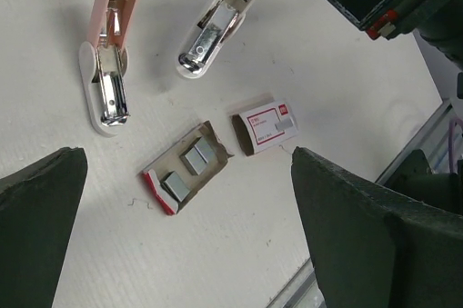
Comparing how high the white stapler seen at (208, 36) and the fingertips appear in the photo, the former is higher.
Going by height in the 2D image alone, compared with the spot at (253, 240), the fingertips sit higher.
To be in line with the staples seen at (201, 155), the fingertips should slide 0.01m right.
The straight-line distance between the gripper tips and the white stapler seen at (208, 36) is 0.13m.
